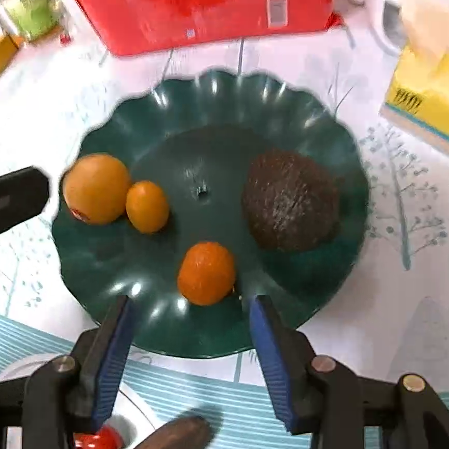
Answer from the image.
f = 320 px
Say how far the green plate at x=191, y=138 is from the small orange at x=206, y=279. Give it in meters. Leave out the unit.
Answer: 0.13
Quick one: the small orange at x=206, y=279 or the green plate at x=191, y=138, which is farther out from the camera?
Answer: green plate
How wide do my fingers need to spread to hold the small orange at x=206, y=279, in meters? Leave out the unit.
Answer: 0.03
